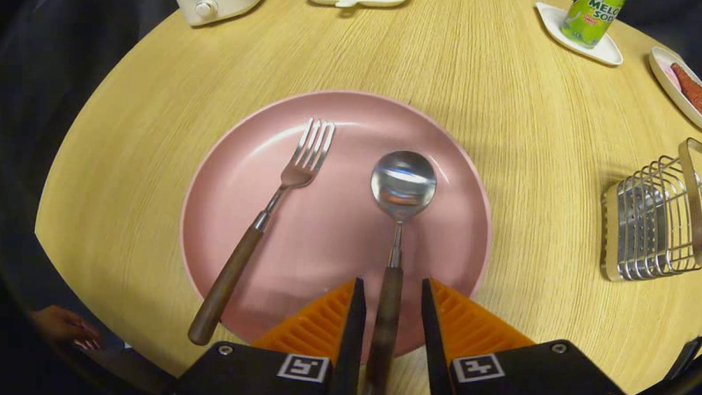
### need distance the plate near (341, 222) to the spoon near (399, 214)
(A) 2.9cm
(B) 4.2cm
(B)

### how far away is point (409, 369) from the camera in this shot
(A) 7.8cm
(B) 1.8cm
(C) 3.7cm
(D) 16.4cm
(D)

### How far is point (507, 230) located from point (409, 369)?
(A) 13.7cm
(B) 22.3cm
(A)

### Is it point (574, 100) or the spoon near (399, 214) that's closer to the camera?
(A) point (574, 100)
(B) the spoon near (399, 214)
(B)

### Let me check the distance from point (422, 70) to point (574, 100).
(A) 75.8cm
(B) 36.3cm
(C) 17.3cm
(C)

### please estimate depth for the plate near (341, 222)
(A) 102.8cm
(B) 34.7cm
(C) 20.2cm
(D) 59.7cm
(C)

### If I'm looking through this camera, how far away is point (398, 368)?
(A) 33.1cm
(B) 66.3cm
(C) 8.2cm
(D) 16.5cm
(D)

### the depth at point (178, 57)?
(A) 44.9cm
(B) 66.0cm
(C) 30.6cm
(C)

